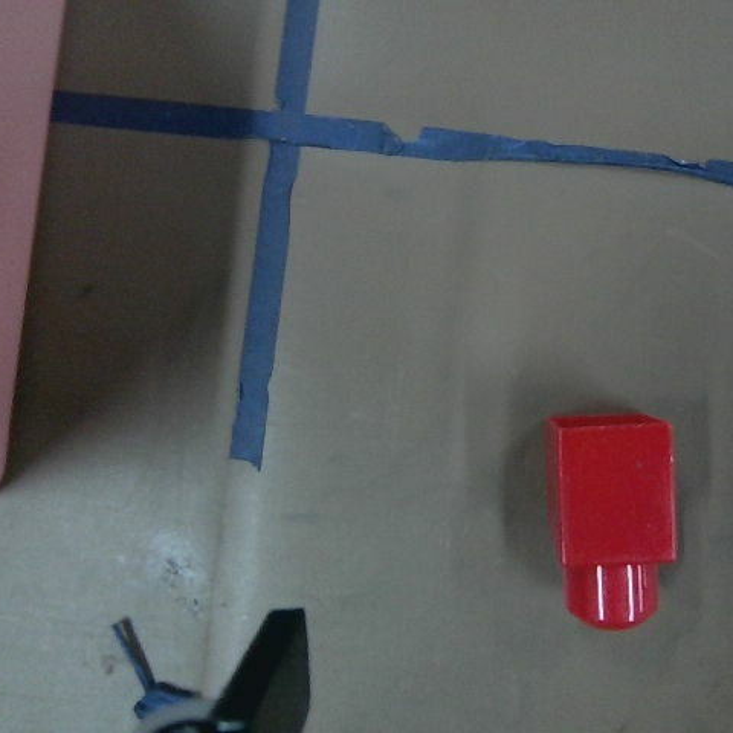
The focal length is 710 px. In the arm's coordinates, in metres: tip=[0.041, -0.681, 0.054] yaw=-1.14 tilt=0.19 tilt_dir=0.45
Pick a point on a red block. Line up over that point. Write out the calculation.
Red block: at (611, 461)
Spot straight below the gripper: (507, 567)
Offset right in the picture ≈ 0.027 m
Offset up in the picture ≈ 0.034 m
Picture right, in the arm's axes = (cos(yaw), sin(yaw)) = (cos(-1.14), sin(-1.14)) = (0.418, -0.909)
Picture up, in the arm's axes = (-sin(yaw), cos(yaw)) = (0.909, 0.418)
Move = offset right * picture right + offset up * picture up = 0.027 * (0.418, -0.909) + 0.034 * (0.909, 0.418) = (0.042, -0.010) m
Target = tip + move = (0.041, -0.681) + (0.042, -0.010) = (0.083, -0.691) m
Length of the move = sqrt(0.042^2 + (-0.010)^2) = 0.043 m
Lined up to begin with (within 0.02 m)? 0.043 >= 0.02, so no
